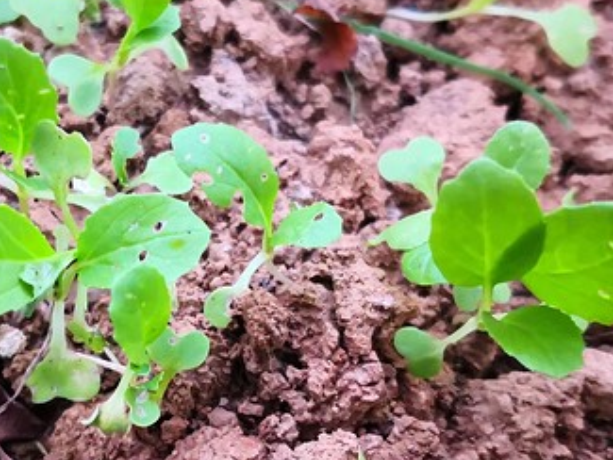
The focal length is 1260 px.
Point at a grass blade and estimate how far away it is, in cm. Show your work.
Location: (461, 65)
Edge pixels: (344, 21), (570, 119)
Apparent size = √((570 - 344)² + (119 - 21)²) = 246 px
Actual size ≈ 6.7 cm
Distance from the camera = focal length · actual size / apparent size = 1260 · 6.7 / 246 = 34.3 cm
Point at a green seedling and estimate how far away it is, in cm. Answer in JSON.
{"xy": [527, 251], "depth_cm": 25.0}
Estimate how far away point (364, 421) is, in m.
0.277
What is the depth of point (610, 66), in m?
0.347
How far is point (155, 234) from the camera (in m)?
0.259
